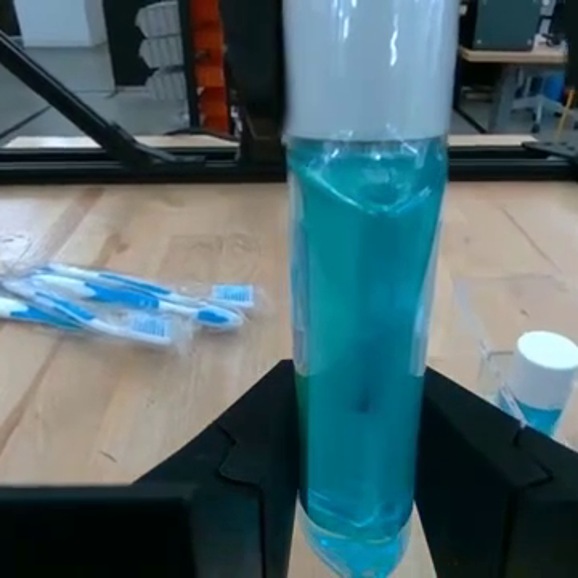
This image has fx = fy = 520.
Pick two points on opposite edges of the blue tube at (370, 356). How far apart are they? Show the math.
Real size ≈ 2.1 cm
Edge pixels: (296, 357), (425, 356)
Size in the image = √((425 - 296)² + (357 - 356)²) = 129 px
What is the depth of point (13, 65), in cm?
51.8
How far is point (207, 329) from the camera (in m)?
0.353
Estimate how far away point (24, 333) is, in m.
0.349
